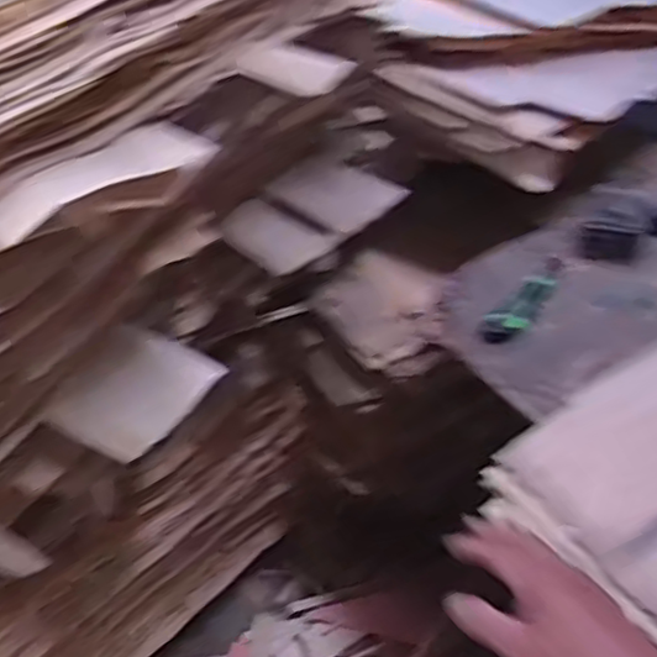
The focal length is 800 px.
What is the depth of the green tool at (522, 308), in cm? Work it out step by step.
Edge pixels: (484, 341), (555, 278)
Actual size parallel to the image plane ~ 12.5 cm
Size in the image = sqrt((555 - 484)**2 + (341 - 278)**2) = 95 px
Depth = focal length * actual size / size in the image = 800 * 12.5 / 95 = 105.3 cm
